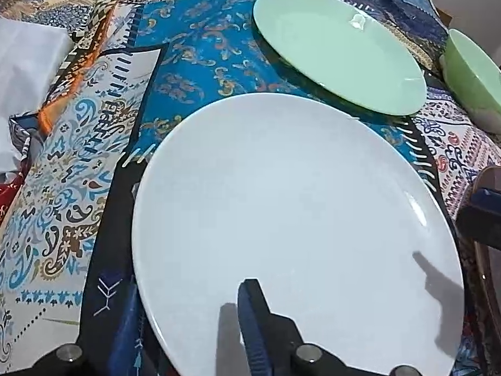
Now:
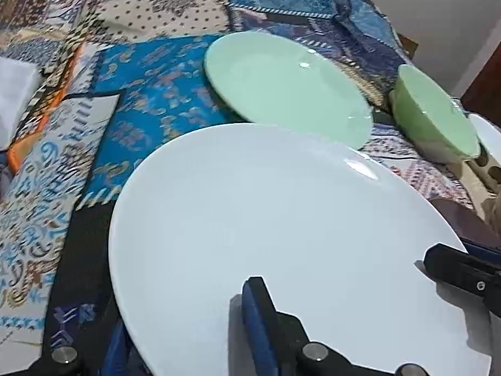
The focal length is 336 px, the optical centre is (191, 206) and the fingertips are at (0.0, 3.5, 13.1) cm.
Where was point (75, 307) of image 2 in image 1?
[122, 278]
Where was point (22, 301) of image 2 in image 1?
[58, 272]
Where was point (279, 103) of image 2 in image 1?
[332, 62]
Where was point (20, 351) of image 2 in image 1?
[54, 330]
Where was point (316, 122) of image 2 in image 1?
[372, 82]
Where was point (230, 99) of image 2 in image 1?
[284, 53]
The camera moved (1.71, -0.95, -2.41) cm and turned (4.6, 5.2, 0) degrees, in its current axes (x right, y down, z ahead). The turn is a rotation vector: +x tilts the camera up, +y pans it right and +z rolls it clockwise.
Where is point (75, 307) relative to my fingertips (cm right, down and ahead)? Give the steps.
Match in image 1: (122, 278)
Lens distortion: too large to triangulate
Depth ~ 16.3 cm
Right of the camera ~ -6.1 cm
Down from the camera ~ 5.3 cm
Offset = (right, down, depth) - fingertips = (-6.1, 5.3, 16.3) - (0.0, 3.5, 13.1) = (-6.1, 1.8, 3.2) cm
Between the fingers? no
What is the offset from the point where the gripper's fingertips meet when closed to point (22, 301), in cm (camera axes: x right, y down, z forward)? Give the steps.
Match in image 1: (58, 272)
Lens distortion: too large to triangulate
Depth ~ 17.4 cm
Right of the camera ~ -10.0 cm
Down from the camera ~ 5.6 cm
Offset = (right, down, depth) - fingertips = (-10.0, 5.6, 17.4) - (0.0, 3.5, 13.1) = (-10.0, 2.1, 4.3) cm
Between the fingers? no
